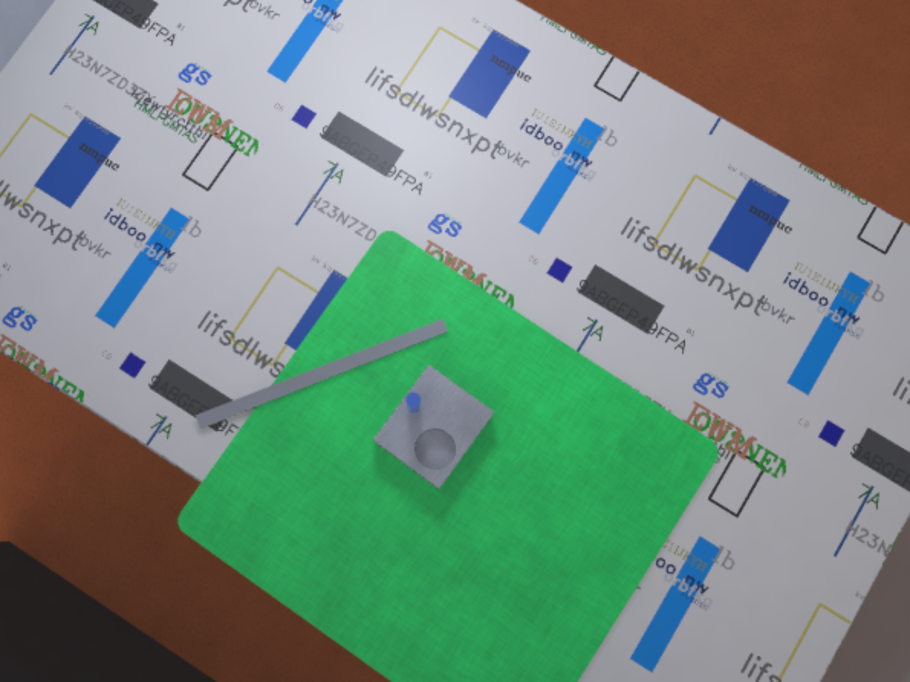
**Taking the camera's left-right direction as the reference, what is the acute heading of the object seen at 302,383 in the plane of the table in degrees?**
22 deg

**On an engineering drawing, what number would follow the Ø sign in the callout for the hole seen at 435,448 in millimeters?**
35 mm

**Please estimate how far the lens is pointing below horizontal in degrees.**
79 deg

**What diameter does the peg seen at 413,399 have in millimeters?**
12 mm

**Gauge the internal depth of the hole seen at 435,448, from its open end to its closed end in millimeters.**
16 mm

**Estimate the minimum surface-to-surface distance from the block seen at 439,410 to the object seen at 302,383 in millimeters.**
25 mm

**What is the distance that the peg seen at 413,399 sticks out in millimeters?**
49 mm

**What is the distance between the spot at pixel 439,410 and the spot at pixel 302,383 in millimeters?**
127 mm

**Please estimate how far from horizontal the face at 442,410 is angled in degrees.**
0 deg

